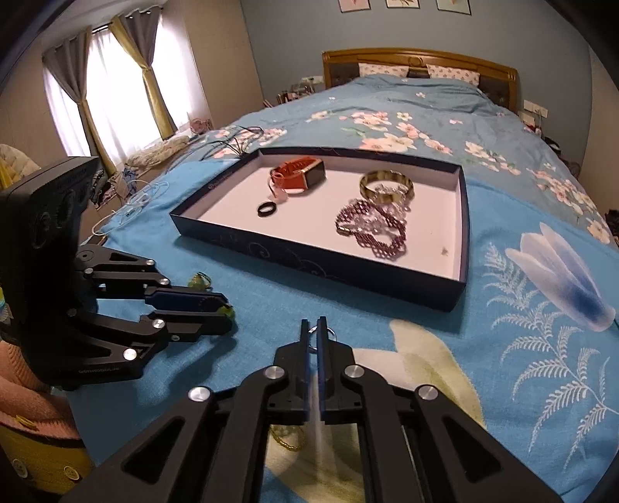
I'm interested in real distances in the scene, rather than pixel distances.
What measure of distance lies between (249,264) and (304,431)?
0.14 m

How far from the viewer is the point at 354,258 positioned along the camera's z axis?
14.7 cm

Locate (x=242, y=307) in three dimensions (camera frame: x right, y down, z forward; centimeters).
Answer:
(-5.2, 3.0, 17.4)

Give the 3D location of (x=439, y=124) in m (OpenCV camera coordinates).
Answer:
(0.502, -0.562, 0.703)

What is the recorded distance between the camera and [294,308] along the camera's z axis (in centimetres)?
16.6

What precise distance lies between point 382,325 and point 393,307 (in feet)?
0.05

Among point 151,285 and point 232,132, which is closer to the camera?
point 151,285

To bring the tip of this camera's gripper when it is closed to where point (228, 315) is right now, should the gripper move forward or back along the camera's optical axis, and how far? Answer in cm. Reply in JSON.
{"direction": "forward", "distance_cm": 2.6}

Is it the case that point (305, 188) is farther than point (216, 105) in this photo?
No

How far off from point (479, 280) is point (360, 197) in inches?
5.88

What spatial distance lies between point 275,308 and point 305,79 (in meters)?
2.71

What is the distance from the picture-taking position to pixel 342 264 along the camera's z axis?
0.16m

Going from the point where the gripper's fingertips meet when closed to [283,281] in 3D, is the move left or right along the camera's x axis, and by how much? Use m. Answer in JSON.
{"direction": "left", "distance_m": 0.022}

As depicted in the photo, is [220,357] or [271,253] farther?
[271,253]

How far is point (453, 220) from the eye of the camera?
201 millimetres

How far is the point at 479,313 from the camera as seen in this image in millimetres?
134

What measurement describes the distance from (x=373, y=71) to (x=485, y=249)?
6.873 feet

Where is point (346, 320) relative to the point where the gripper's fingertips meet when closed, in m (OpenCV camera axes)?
(0.022, -0.002, 0.023)

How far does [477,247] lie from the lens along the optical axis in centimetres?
17.3

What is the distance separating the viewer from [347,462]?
0.09m

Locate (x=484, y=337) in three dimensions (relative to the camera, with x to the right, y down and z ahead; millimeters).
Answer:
(114, 46, 121)

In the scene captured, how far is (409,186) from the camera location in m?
0.23

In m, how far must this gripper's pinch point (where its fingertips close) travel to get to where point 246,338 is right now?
0.05

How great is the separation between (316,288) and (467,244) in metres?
0.12

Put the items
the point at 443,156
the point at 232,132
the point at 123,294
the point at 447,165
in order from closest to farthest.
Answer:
the point at 123,294
the point at 447,165
the point at 443,156
the point at 232,132

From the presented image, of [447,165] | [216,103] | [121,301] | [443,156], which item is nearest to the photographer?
[121,301]

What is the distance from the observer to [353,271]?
15.7cm
